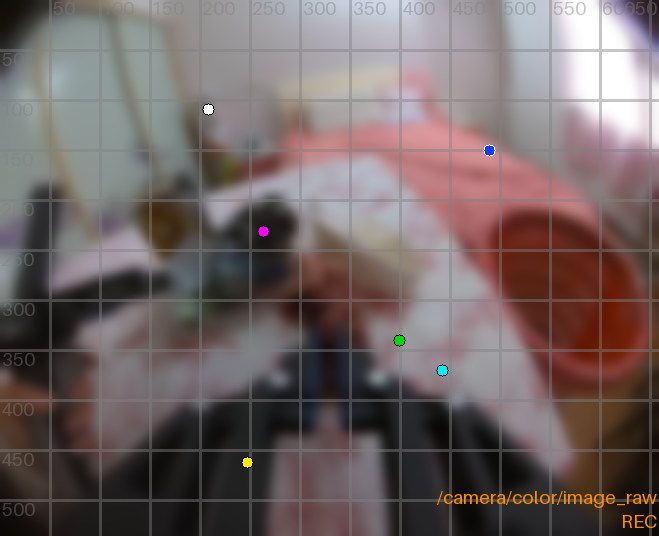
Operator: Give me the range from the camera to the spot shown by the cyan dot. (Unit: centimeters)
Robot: 14.8
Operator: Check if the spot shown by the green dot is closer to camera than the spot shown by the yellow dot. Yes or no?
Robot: no
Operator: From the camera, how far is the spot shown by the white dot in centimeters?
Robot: 177.0
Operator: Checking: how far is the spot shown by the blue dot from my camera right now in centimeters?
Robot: 119.3
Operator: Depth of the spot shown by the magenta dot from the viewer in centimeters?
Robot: 21.8
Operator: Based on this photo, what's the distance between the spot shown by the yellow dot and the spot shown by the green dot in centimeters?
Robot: 15.0
